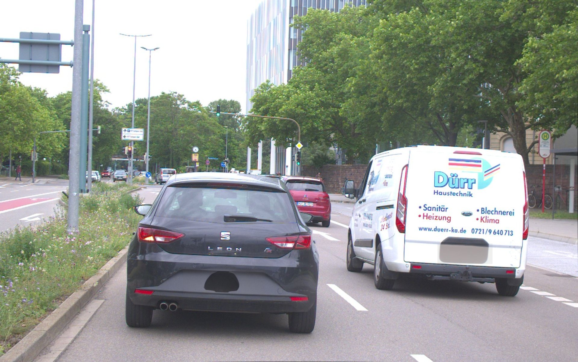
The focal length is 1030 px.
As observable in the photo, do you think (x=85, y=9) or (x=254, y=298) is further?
(x=85, y=9)

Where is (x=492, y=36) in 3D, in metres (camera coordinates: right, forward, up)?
(9.19, 46.09, 6.25)

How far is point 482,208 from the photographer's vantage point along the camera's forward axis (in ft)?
42.1

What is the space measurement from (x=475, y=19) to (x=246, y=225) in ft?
128

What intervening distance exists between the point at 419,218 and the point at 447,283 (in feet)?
2.85

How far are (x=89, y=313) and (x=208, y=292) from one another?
2.53 meters

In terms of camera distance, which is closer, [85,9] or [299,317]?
[299,317]

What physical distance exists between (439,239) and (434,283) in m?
0.58

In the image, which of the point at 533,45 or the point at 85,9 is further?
the point at 533,45

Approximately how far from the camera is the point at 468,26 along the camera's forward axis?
1801 inches

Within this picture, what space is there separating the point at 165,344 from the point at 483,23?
39305mm

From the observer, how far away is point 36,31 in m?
45.3

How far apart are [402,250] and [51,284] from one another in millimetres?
4435

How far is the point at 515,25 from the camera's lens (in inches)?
1853

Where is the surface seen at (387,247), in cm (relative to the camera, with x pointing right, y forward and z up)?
(137, 1407, -94)

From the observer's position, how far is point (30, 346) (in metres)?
7.95

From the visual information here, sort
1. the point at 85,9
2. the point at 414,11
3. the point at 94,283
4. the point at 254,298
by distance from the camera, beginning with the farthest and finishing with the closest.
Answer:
the point at 414,11
the point at 85,9
the point at 94,283
the point at 254,298

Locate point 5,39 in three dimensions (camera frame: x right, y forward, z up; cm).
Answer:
(-1228, 4504, 595)

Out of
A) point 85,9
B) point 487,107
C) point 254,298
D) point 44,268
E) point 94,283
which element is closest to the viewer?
point 254,298

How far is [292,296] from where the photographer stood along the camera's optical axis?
8397mm

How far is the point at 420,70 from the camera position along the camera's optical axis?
50345 millimetres

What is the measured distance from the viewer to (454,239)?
1282cm

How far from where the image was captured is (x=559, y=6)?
4160 cm
